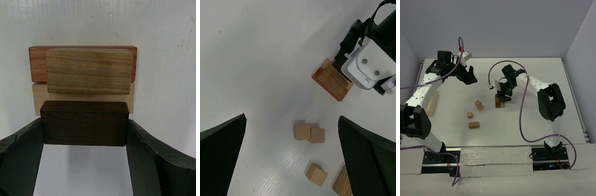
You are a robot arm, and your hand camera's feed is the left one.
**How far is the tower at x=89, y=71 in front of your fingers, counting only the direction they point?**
2.1cm

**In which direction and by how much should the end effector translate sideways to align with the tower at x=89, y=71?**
0.3cm to the right

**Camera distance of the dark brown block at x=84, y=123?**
13.5cm

